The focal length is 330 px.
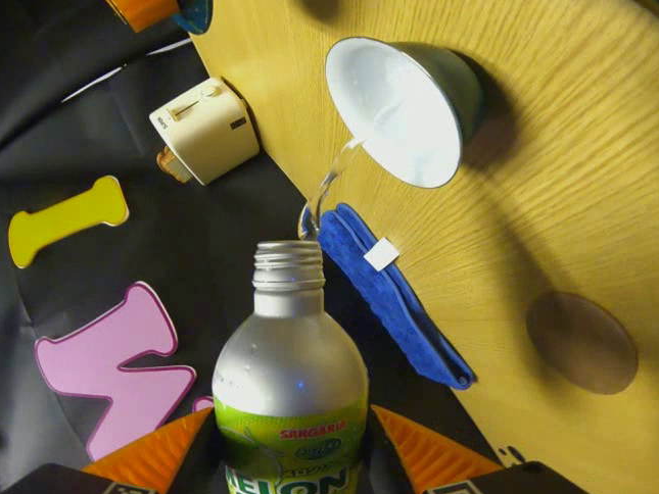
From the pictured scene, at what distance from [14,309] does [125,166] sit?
0.408 m

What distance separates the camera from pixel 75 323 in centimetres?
41.3

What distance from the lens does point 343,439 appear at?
3.81 inches

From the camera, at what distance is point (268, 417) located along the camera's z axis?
8.9 centimetres

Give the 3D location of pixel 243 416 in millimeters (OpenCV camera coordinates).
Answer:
(-27, 64, 92)

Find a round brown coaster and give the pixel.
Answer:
(581, 343)

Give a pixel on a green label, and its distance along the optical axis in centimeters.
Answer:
[290, 464], 8.9 centimeters

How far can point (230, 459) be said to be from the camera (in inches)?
3.81

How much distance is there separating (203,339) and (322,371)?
41.3 centimetres

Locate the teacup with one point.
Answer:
(399, 113)

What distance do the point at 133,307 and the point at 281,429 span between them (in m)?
0.441

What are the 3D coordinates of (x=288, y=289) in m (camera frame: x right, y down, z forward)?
(-0.014, 0.016, 0.108)

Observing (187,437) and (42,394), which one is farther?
(42,394)

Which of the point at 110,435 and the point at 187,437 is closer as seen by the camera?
the point at 187,437

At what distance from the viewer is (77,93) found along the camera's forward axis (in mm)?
426

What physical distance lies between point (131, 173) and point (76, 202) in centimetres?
12.6

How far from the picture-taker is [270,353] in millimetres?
98

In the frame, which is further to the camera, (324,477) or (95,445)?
(95,445)

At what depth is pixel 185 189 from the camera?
21.26 inches

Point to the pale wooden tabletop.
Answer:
(609, 200)

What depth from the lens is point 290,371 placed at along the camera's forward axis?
9.5 centimetres
